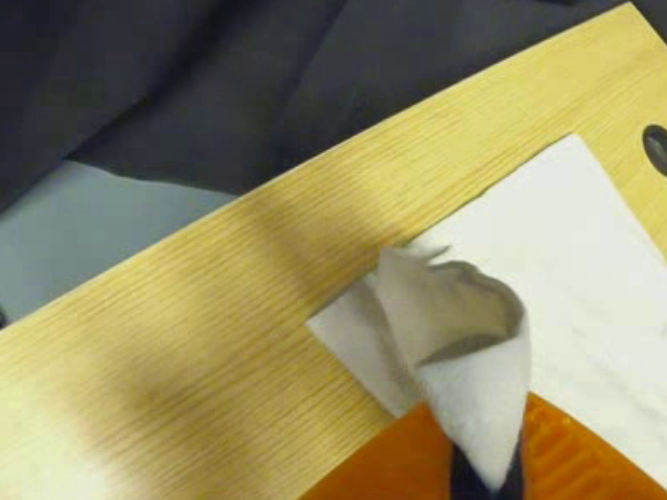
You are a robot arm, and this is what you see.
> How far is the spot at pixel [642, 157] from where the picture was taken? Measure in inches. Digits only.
15.6
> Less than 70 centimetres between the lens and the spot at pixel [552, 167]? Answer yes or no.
Yes.
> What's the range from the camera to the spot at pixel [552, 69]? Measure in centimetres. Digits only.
39.5
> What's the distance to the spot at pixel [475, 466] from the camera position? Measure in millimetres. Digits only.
104
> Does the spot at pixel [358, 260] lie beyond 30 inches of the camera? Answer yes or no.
No.
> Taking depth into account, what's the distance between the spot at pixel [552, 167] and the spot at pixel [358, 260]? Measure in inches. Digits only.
6.5
